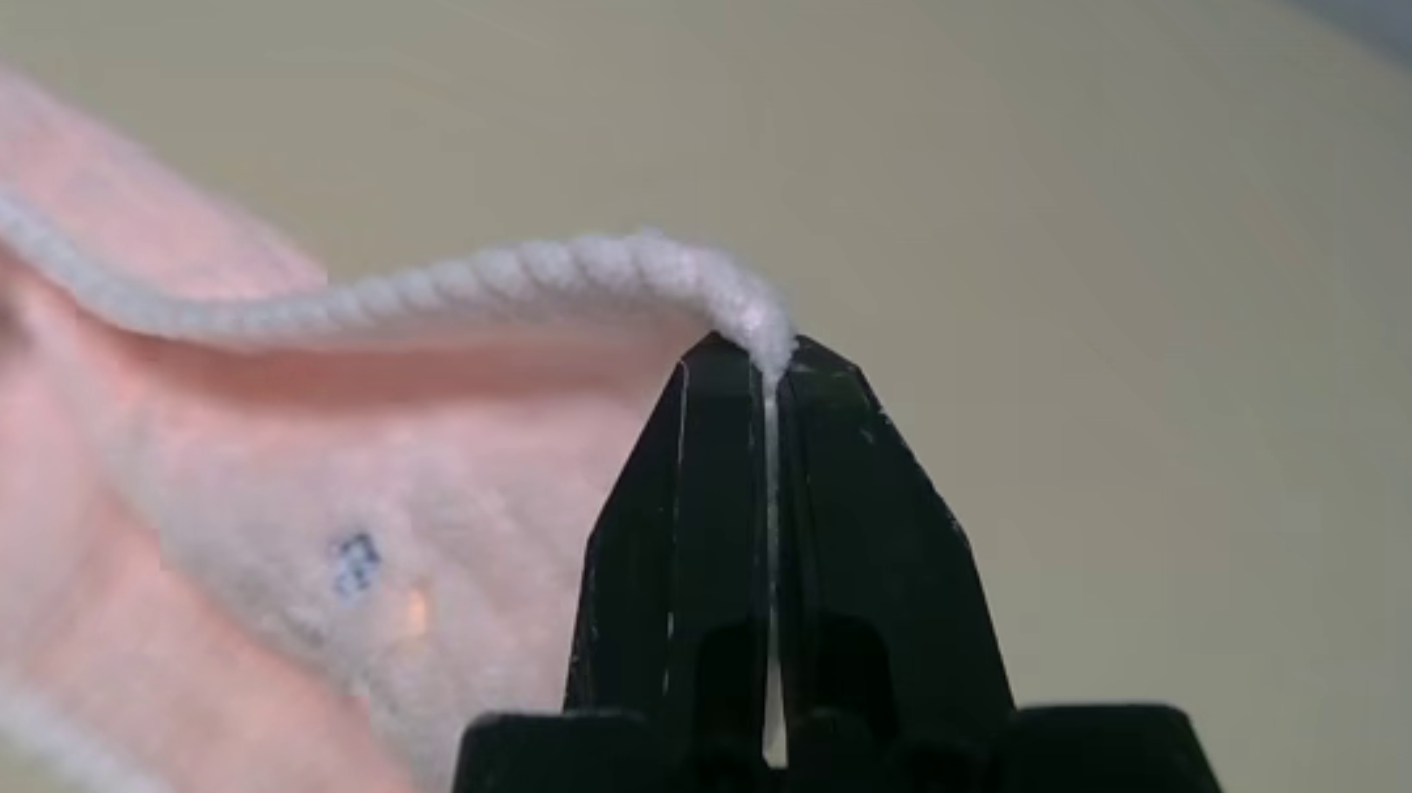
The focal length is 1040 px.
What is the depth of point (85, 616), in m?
0.195
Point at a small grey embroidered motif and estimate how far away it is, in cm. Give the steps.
Location: (357, 558)
Edges: (356, 532), (356, 598)
Span in pixels = 598 - 532 = 66 px
Physical span ≈ 1.2 cm
Depth = focal length · physical span / span in pixels = 1040 · 1.2 / 66 = 18.9 cm
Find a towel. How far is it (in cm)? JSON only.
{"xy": [218, 524], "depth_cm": 20.2}
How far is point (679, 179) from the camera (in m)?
0.398
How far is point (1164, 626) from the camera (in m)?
0.328
